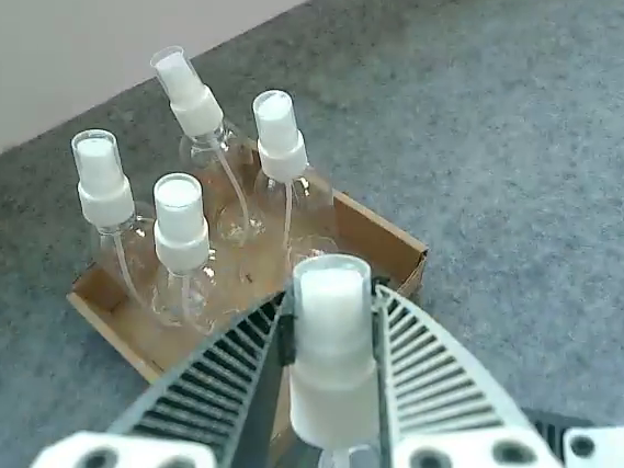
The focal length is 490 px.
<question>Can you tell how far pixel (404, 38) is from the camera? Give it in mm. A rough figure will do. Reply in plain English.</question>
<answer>450 millimeters, roughly.</answer>
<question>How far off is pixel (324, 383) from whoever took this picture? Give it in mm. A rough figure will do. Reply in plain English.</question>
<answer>128 millimeters from the camera.</answer>
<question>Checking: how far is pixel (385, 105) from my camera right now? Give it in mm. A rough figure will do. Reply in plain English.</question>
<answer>Its depth is about 406 millimeters.</answer>
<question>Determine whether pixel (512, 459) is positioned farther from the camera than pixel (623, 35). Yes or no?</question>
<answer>No.</answer>
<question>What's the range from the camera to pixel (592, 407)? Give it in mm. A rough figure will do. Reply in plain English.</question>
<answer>Approximately 269 millimeters.</answer>
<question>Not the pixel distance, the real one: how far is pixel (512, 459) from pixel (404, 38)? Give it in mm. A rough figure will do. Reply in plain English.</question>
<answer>The distance is about 433 millimeters.</answer>
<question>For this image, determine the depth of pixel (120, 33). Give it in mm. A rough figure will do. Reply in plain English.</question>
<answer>Depth: 417 millimeters.</answer>
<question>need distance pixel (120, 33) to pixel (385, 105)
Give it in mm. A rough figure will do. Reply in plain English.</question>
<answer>My estimate is 231 millimeters.</answer>
